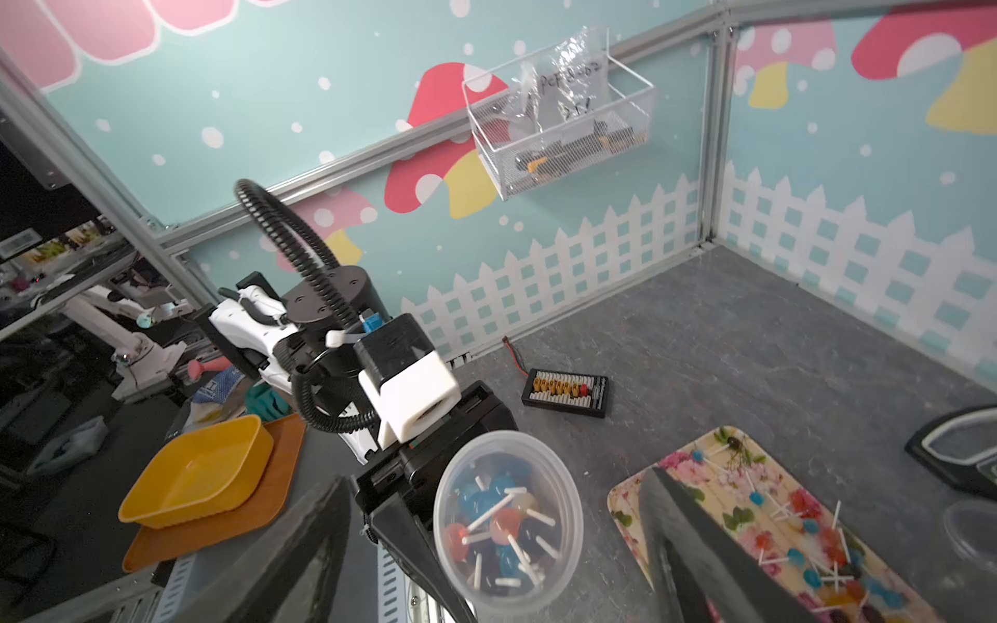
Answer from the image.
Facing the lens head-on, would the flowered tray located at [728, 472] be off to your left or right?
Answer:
Left
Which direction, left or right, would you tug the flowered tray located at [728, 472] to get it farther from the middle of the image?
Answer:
Right
